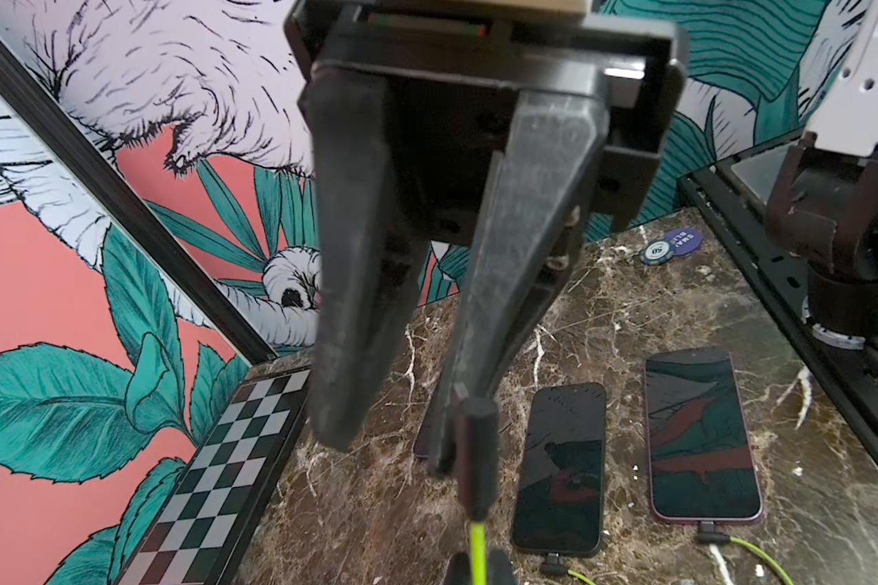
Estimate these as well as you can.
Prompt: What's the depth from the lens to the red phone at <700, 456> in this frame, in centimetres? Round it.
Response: approximately 35cm

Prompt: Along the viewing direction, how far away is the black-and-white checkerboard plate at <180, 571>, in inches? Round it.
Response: approximately 18in

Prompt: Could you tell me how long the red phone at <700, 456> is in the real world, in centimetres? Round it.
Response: approximately 14cm

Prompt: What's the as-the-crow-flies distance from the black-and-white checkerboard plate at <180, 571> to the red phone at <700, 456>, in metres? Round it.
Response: approximately 0.50m

